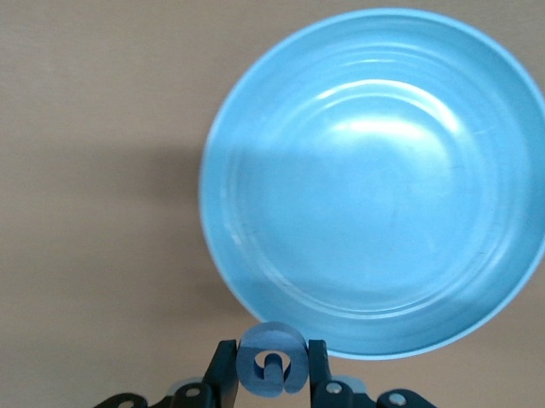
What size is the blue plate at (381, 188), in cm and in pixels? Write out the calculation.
True size ~ 19.1 cm
Edge pixels: (223, 106), (541, 255)
Apparent size = sqrt((541 - 223)**2 + (255 - 106)**2) = 351 px
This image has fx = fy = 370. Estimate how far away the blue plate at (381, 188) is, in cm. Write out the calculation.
Distance = focal length * true size / apparent size = 370 * 19.1 / 351 = 20.1 cm
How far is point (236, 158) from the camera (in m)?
0.21
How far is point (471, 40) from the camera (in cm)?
18.0
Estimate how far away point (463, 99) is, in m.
0.20
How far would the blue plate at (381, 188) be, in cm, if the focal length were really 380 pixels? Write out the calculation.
Distance = focal length * true size / apparent size = 380 * 19.1 / 351 = 20.7 cm
